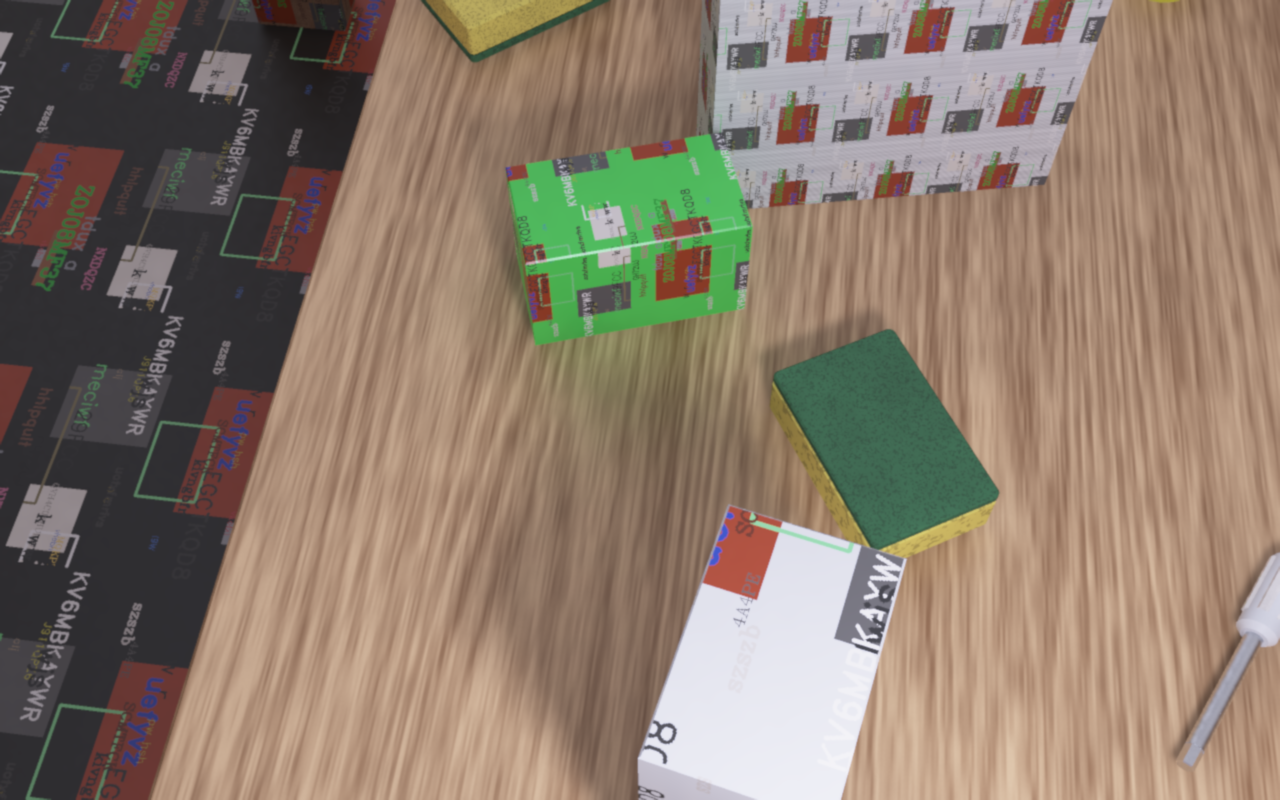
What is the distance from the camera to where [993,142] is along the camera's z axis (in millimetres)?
771

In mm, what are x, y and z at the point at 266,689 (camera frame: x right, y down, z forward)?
(-174, 135, 651)

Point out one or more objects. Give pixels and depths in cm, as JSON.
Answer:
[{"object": "screwdriver", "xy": [1254, 636], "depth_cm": 64.7}, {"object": "box", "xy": [630, 237], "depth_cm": 69.8}]

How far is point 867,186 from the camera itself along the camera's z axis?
0.793 meters

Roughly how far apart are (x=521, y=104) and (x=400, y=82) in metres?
0.077

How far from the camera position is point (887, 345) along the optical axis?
712 millimetres

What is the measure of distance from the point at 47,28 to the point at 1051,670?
186.1 cm

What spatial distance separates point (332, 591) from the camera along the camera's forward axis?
2.220ft

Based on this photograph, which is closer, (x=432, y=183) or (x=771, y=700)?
(x=771, y=700)

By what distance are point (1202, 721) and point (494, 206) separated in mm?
457

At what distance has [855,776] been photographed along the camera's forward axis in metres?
0.628

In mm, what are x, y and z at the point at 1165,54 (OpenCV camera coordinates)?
(324, -213, 863)

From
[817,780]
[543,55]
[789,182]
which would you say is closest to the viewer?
[817,780]

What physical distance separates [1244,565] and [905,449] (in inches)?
6.89

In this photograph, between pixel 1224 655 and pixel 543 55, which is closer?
pixel 1224 655

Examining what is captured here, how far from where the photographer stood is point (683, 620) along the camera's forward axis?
668 millimetres

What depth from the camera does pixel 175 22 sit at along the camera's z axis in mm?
2039

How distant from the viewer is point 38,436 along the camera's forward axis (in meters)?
1.673
